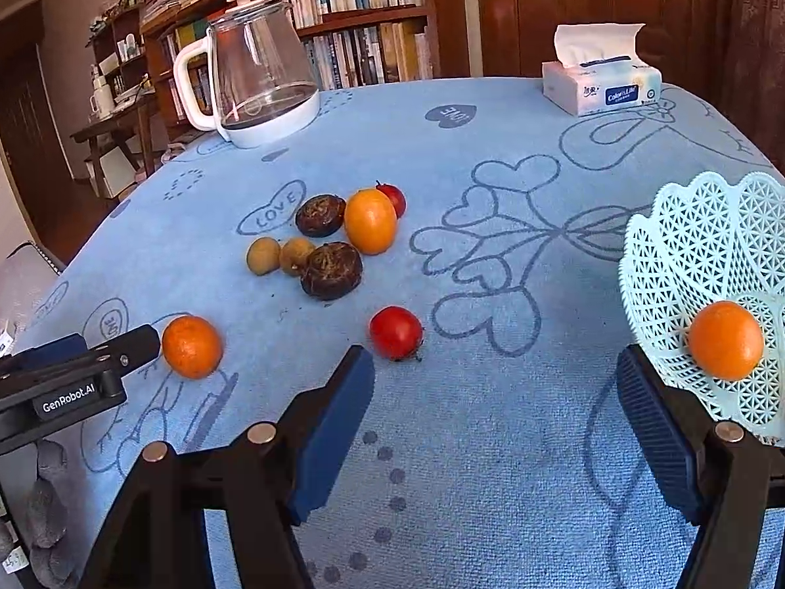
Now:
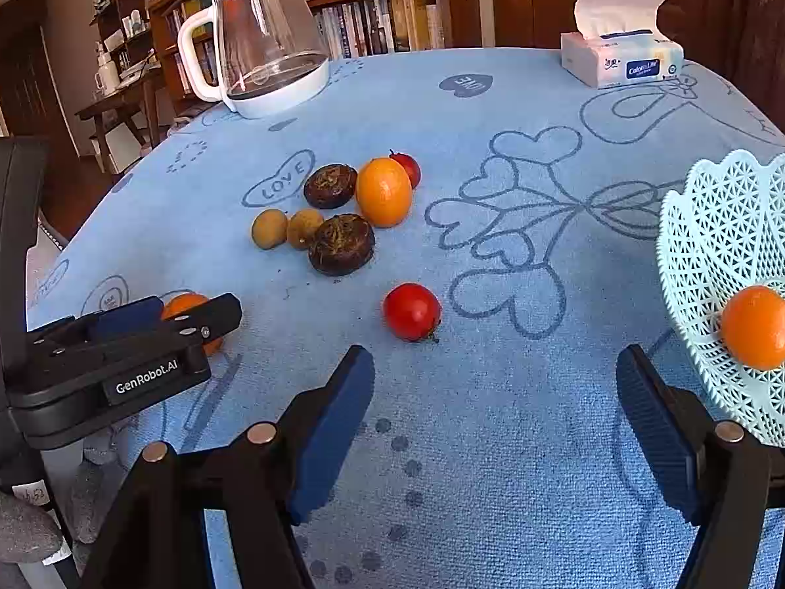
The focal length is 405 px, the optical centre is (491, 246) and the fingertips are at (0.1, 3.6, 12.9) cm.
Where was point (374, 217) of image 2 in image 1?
[361, 245]
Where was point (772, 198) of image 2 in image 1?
[741, 216]
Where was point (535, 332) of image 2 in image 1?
[510, 351]
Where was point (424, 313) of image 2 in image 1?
[407, 334]
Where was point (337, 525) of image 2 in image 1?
[326, 527]
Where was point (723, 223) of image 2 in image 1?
[692, 243]
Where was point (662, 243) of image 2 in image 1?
[625, 264]
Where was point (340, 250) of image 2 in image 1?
[330, 276]
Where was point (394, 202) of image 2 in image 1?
[380, 231]
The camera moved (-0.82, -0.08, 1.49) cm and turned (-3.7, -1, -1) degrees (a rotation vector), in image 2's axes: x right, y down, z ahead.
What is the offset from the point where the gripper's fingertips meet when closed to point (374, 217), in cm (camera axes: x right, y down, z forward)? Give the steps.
Same point in image 1: (361, 245)
Lens distortion: small
Corrected for the turn = (361, 245) rotated by (3.7, 1, 1) degrees = (369, 217)
Parallax in x = 369 − 374 = -5 px, too small to triangulate
Depth by eye ≈ 24.9 cm
Right of the camera ≈ -7.4 cm
Down from the camera ≈ -1.8 cm
Offset = (right, down, depth) − fingertips = (-7.4, -1.8, 24.9) − (0.1, 3.6, 12.9) = (-7.5, -5.4, 12.0) cm
Between the fingers? no
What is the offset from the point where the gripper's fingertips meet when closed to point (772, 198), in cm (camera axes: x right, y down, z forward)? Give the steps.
Same point in image 1: (741, 216)
Lens distortion: too large to triangulate
Depth by eye ≈ 21.1 cm
Right of the camera ≈ 17.8 cm
Down from the camera ≈ -3.1 cm
Offset = (right, down, depth) − fingertips = (17.8, -3.1, 21.1) − (0.1, 3.6, 12.9) = (17.7, -6.7, 8.2) cm
Between the fingers? no
